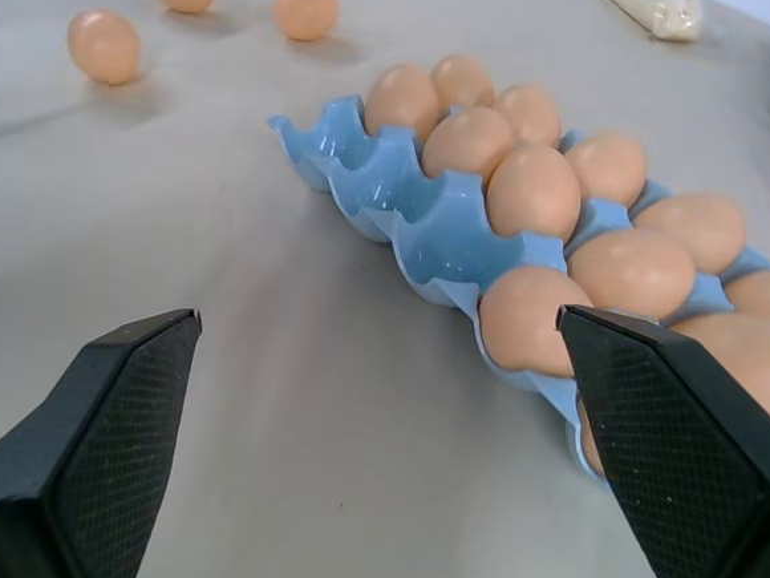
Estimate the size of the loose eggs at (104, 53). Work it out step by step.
True size ≈ 3.9 cm
Edges: (104, 11), (104, 83)
Apparent size = 83 - 11 = 72 px
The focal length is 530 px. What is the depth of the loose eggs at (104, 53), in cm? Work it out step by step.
Distance from the camera = focal length · true size / apparent size = 530 · 3.9 / 72 = 28.7 cm
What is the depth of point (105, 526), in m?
0.063
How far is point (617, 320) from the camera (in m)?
0.087
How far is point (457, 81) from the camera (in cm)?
29.4
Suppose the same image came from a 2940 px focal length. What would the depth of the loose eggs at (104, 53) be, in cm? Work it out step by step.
Distance from the camera = focal length · true size / apparent size = 2940 · 3.9 / 72 = 159.2 cm
